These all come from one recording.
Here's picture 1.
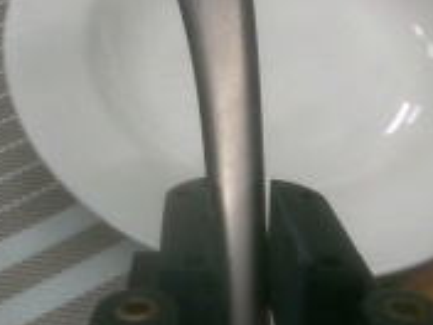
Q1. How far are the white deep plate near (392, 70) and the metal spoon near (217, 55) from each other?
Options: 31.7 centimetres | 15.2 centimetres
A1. 15.2 centimetres

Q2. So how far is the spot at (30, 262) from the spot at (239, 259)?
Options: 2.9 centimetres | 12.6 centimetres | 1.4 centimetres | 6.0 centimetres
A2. 12.6 centimetres

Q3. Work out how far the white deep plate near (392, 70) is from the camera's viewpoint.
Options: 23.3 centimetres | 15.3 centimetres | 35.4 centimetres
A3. 23.3 centimetres

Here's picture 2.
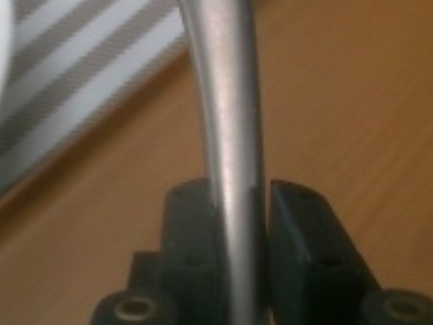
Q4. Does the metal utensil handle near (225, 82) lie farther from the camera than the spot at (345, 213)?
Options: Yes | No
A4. No

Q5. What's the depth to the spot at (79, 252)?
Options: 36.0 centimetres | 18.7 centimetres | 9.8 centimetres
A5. 18.7 centimetres

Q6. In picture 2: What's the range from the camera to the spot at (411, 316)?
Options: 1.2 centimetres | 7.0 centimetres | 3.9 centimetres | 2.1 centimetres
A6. 7.0 centimetres

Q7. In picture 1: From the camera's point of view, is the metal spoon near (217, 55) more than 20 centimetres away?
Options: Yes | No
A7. No

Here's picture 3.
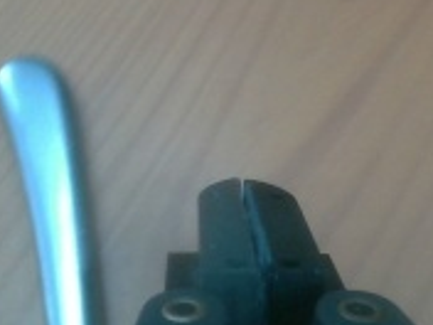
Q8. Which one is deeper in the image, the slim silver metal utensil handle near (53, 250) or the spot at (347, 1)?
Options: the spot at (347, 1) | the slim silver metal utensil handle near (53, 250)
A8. the spot at (347, 1)

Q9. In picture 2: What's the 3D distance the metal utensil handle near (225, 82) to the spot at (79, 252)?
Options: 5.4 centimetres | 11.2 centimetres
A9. 11.2 centimetres

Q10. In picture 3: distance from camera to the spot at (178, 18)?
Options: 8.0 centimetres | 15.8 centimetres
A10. 15.8 centimetres

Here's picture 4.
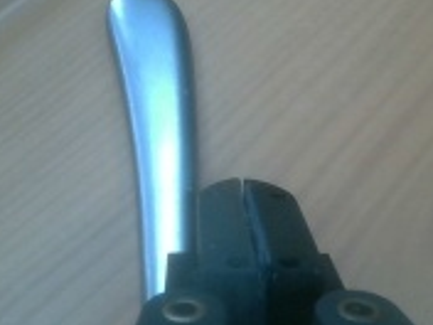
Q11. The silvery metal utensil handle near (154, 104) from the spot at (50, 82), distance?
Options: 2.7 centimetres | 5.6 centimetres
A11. 2.7 centimetres

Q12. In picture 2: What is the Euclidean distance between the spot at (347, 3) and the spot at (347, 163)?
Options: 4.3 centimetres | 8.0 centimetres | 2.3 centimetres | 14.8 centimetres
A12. 8.0 centimetres

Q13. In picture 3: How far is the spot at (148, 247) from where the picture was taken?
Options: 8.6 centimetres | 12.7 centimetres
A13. 12.7 centimetres

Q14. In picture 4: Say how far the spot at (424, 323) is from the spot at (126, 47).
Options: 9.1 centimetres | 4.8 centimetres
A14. 9.1 centimetres

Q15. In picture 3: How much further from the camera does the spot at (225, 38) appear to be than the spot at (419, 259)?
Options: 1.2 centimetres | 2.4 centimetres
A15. 2.4 centimetres

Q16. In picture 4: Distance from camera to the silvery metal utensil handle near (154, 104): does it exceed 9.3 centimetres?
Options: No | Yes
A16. Yes

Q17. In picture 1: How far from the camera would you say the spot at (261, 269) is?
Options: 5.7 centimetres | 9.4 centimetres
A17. 9.4 centimetres

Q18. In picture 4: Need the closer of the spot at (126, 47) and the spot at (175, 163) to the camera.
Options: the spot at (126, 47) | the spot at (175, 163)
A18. the spot at (175, 163)

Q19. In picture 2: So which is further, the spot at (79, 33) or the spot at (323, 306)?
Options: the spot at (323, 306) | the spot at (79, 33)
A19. the spot at (79, 33)

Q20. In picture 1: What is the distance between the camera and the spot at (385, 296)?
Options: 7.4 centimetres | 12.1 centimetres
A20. 7.4 centimetres

